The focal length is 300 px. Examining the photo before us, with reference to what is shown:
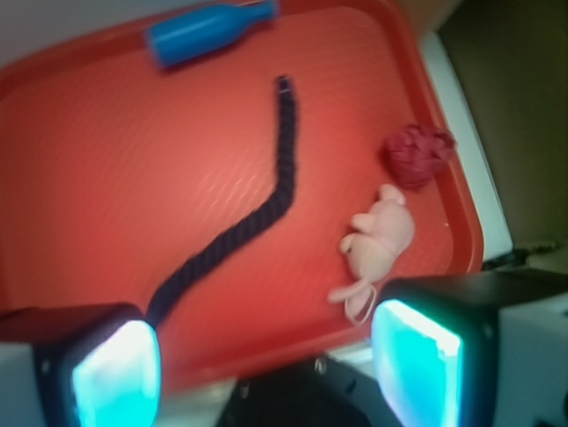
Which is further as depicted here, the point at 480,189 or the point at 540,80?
the point at 480,189

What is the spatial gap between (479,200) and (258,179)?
20.1 centimetres

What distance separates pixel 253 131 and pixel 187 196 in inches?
3.08

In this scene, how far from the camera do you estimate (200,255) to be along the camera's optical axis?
0.230 meters

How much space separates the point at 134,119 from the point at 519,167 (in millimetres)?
327

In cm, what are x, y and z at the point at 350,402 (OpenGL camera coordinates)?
(5.0, -14.1, -21.7)

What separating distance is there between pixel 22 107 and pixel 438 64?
386 millimetres

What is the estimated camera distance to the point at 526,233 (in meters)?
0.252

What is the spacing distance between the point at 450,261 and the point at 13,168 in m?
0.386

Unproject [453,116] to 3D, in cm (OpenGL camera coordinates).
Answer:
(15.8, 9.0, -27.4)

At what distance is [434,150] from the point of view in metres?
0.216

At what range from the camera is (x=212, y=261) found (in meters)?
0.231

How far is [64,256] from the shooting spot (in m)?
0.227

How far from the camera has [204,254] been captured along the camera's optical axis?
229 mm

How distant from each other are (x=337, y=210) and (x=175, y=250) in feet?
0.449

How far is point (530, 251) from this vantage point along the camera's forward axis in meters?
0.255

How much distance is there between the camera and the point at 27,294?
22.0 centimetres

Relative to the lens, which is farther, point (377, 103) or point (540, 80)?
point (377, 103)

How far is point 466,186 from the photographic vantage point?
24.4cm

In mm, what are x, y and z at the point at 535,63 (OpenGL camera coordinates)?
(182, 108, -199)
